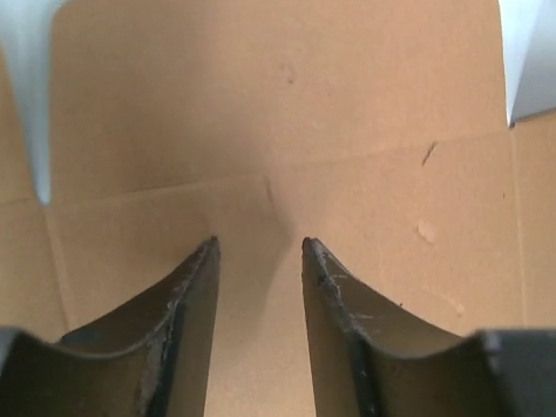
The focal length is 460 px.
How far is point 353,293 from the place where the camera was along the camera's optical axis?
0.100 meters

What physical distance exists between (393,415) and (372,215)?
0.420 feet

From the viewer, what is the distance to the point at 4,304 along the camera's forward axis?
0.441 ft

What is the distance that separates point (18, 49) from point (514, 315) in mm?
225

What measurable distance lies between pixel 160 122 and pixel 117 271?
0.050 meters

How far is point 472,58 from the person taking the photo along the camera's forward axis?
0.626ft

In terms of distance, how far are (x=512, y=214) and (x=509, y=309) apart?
44 mm

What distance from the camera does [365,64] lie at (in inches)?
6.82

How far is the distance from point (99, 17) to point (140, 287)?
8.6 cm

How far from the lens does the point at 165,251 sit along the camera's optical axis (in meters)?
0.151

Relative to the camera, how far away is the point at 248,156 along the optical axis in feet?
0.519

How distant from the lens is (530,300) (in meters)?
0.218

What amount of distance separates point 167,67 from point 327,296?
0.090 metres

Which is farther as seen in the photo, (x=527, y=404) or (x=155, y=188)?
(x=155, y=188)

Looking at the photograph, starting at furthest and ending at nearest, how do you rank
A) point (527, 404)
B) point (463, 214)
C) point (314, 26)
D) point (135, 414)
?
1. point (463, 214)
2. point (314, 26)
3. point (135, 414)
4. point (527, 404)

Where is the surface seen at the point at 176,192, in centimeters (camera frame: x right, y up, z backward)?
(-3.3, 0.5, -15.0)

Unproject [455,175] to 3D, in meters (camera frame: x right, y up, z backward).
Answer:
(0.075, 0.014, -0.194)

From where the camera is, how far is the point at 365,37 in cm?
17.2

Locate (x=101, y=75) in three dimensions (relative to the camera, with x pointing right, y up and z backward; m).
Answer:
(-0.054, 0.041, -0.137)

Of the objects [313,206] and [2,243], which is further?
[313,206]

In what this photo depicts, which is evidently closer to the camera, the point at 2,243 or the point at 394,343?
the point at 394,343

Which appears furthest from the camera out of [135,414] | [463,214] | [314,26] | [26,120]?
[463,214]

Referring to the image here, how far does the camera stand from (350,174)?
0.176 m
